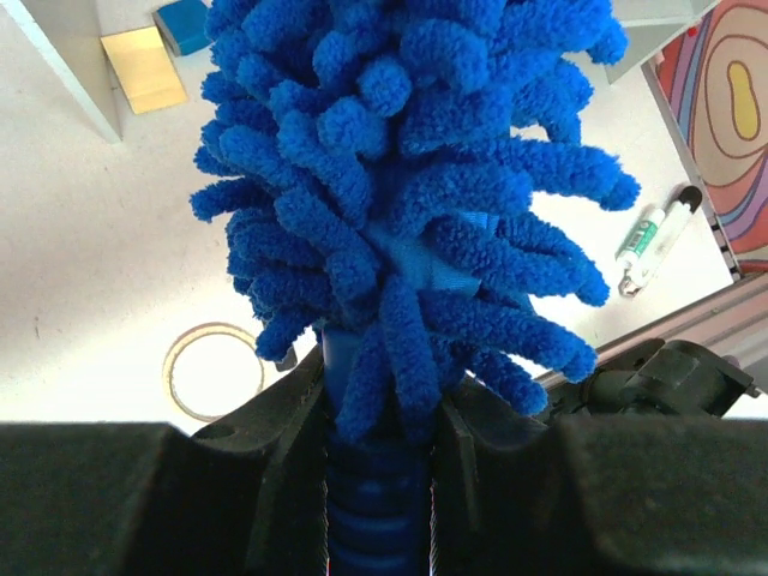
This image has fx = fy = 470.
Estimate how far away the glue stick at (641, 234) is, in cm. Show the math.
Real size ~ 8.3 cm
Opposite edges: (621, 266), (659, 208)
Size in pixels = sqrt((659 - 621)**2 + (266 - 208)**2) = 69 px
Depth = focal length * real size / size in pixels = 470 * 8.3 / 69 = 56.5 cm
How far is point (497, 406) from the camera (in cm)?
8.9
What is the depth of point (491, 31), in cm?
7.5
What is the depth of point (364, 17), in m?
0.079
